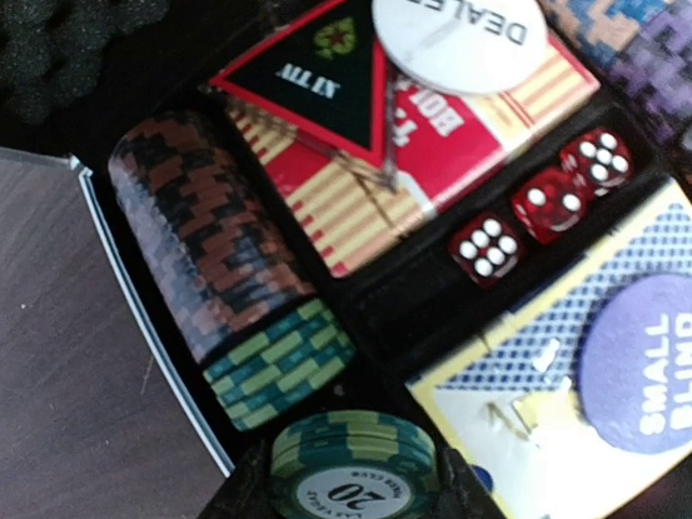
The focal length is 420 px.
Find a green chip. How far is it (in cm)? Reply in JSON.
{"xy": [310, 308], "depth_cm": 10.4}
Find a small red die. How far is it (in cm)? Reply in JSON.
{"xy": [551, 203], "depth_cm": 10.2}
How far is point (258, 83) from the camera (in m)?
0.11
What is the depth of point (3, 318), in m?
0.19
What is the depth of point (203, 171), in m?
0.11
